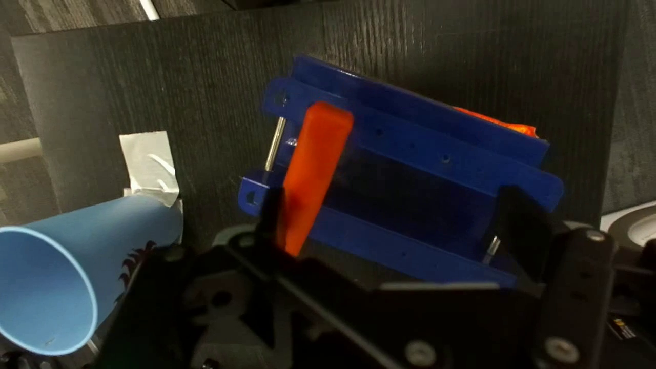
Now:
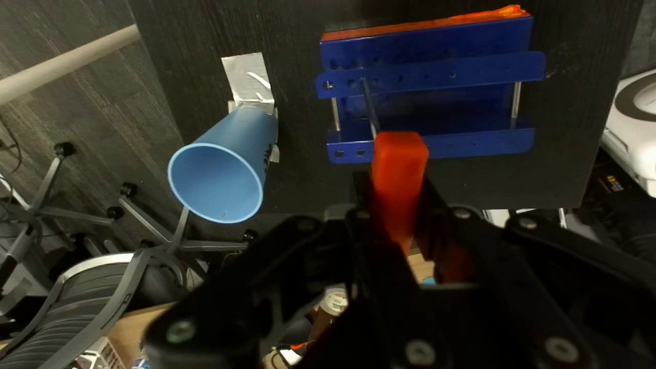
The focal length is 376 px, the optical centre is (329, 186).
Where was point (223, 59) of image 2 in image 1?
[121, 137]
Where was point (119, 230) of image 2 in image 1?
hidden
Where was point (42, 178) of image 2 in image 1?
out of view
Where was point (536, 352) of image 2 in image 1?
on the gripper
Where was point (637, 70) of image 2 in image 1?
[625, 204]
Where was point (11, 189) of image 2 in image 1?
out of view
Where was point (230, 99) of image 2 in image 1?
[127, 186]
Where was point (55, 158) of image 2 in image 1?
hidden
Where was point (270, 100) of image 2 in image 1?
[175, 190]
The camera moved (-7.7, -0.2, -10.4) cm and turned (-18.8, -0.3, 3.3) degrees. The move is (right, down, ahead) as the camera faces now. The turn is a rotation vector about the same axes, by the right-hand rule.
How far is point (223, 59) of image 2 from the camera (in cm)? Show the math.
In image 1: (121, 137)
Lens distortion: small
With the camera's turn undone = (121, 137) rotated by (18.8, 0.3, -3.3) degrees = (97, 15)
Disparity in x = 97 - 223 = -126 px
Pixels from centre = 97 - 329 = -232 px
Depth = (focal length * move right - pixels from centre * move ahead) / disparity = (376 * (-7.7) - (-232) * (-10.4)) / (-126) = (-2895.2 - 2412.8) / (-126) = -5308 / (-126) = 42.1 cm
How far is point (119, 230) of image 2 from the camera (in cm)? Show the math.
In image 1: hidden, so can't triangulate
Depth by eye ≈ 210.4 cm
